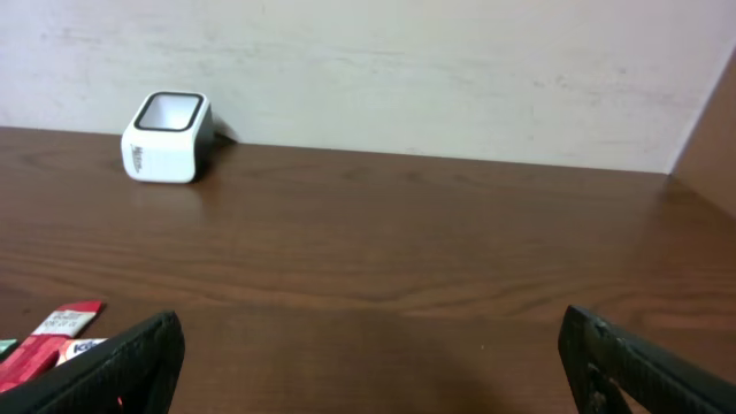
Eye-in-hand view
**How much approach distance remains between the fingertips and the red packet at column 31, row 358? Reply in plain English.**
In the pointing direction, the distance still to close between the jaws and the red packet at column 31, row 358 is 110 mm.

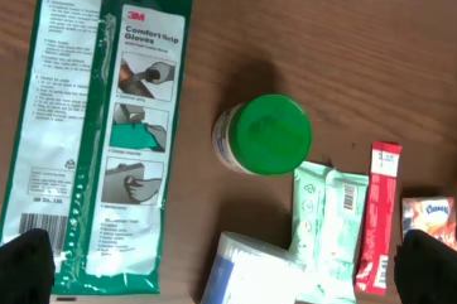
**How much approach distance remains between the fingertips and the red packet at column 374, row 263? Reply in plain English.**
In the pointing direction, the distance still to close between the jaws and the red packet at column 374, row 263 is 236 mm.

